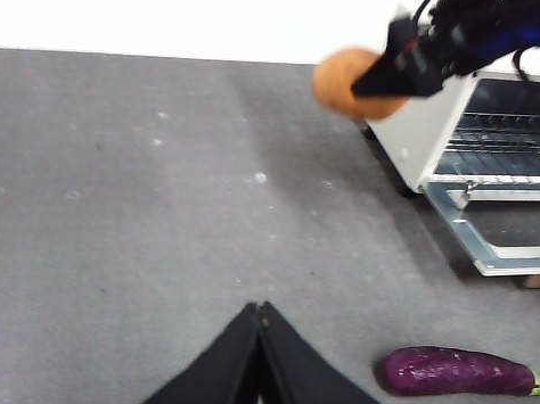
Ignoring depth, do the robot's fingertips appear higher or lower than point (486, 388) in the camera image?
Higher.
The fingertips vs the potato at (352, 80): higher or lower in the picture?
Lower.
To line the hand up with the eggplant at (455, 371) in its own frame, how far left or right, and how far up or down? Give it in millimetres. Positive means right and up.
[171, -217]
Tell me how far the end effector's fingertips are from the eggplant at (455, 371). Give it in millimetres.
388
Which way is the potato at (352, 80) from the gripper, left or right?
right
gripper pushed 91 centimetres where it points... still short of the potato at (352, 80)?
No.
